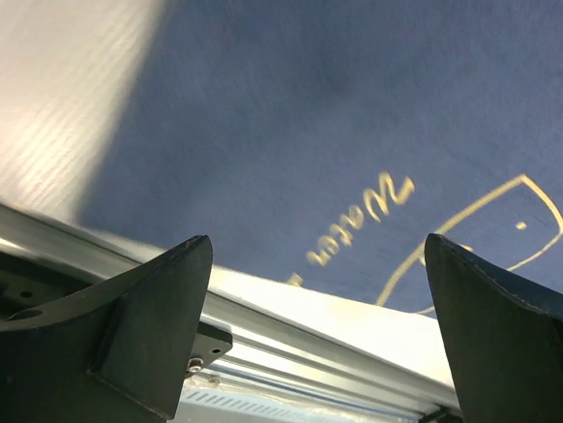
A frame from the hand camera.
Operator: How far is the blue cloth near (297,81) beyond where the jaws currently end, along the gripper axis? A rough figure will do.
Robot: 3 in.
